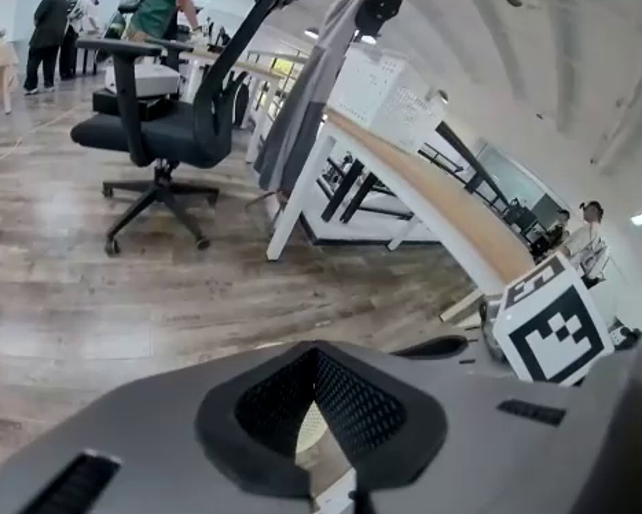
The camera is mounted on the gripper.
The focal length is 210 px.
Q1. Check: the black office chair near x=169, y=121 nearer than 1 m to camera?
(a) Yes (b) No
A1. a

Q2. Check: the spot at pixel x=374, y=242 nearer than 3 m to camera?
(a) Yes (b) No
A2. a

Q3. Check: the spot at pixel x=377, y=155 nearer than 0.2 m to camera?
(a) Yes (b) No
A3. b

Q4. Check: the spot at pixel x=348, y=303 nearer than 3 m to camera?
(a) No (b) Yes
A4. b

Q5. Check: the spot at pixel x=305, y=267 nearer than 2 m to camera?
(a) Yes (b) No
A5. a

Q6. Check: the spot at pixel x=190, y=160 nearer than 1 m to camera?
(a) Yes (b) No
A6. a

